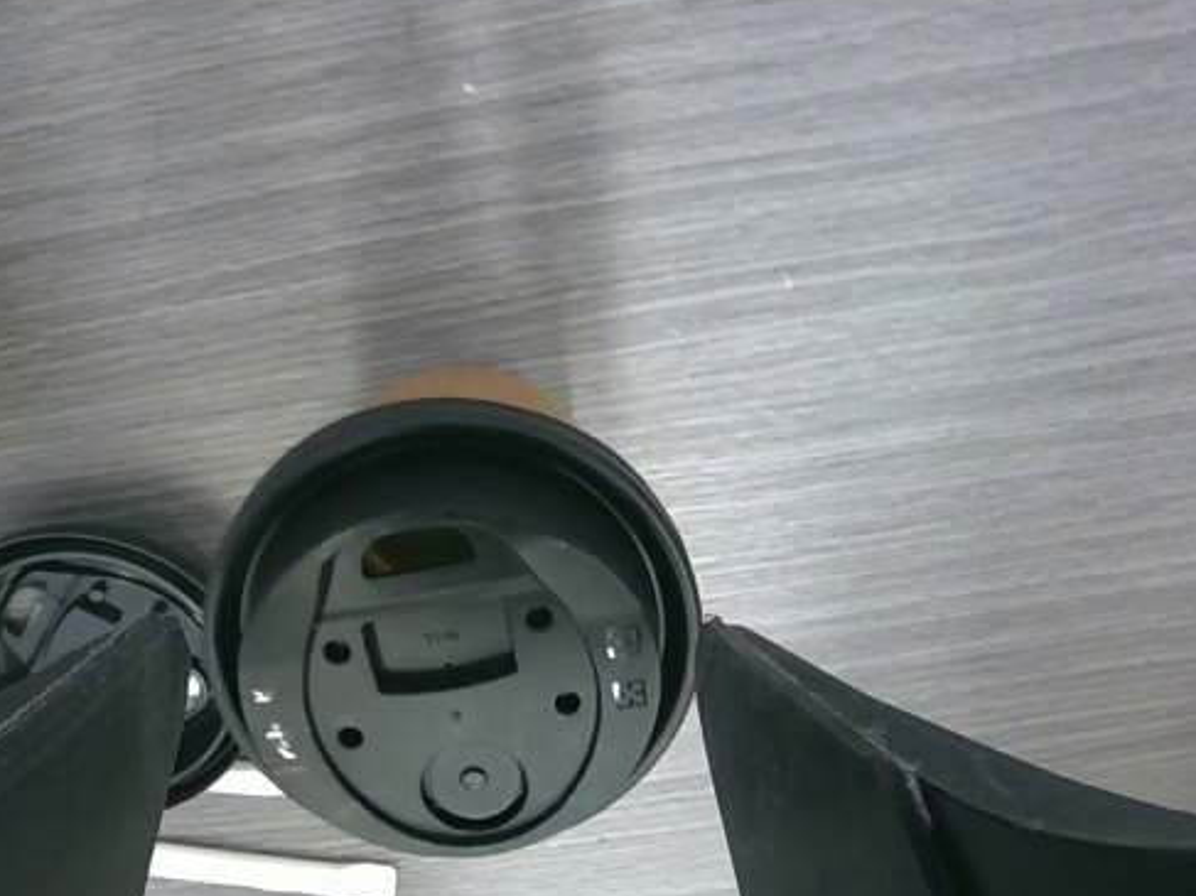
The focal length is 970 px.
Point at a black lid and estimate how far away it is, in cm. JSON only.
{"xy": [455, 607], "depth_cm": 15.3}
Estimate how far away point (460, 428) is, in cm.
15.3
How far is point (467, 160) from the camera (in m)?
0.23
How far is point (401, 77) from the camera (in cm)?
22.1
